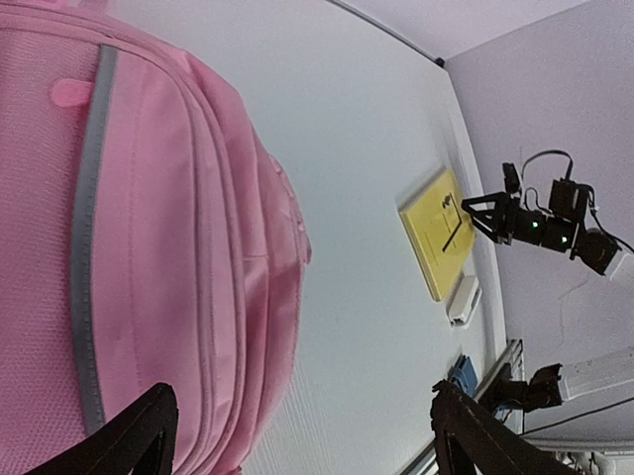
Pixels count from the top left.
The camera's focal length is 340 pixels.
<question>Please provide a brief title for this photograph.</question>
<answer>Pink fabric item on a white table</answer>
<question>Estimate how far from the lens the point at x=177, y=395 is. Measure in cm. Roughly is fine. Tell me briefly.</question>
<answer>Estimated at 14 centimeters.</answer>
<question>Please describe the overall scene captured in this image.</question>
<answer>A large pink fabric item with a grey strip occupies the left side of a white surface. A flat yellow object with a dark, slender item on it lies towards the right, near small white and blue objects. Black mechanical equipment with cables is visible at the right, and dark gripper parts appear along the lower edge.</answer>
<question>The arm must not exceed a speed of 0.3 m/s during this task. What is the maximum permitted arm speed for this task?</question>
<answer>0.3 m/s</answer>
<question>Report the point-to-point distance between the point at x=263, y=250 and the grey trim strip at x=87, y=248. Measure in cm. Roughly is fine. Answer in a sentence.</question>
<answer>It's about 11 centimeters.</answer>
